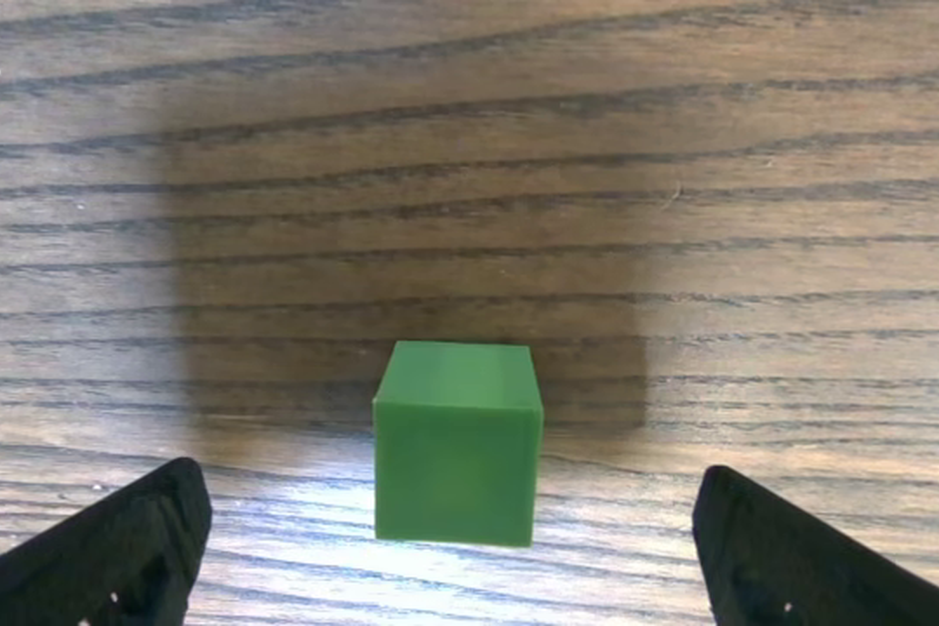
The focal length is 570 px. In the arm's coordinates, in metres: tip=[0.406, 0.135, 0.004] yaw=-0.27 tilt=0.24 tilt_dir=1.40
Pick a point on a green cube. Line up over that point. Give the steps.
Green cube: at (456, 402)
Where the gripper would land: (449, 493)
Error right in the image: about 0.001 m
Error up in the image: about 0.020 m
Image right, in the arm's axes = (cos(yaw), sin(yaw)) = (cos(-0.27), sin(-0.27)) = (0.964, -0.267)
Image up, in the arm's axes = (-sin(yaw), cos(yaw)) = (0.267, 0.964)
Move = error right * image right + error up * image up = 0.001 * (0.964, -0.267) + 0.020 * (0.267, 0.964) = (0.006, 0.019) m
Goal = tip + move = (0.406, 0.135) + (0.006, 0.019) = (0.412, 0.154) m
Length of the move = sqrt(0.006^2 + 0.019^2) = 0.01992 m
Lined up to begin with (within 0.02 m)? 0.01992 < 0.02, so yes
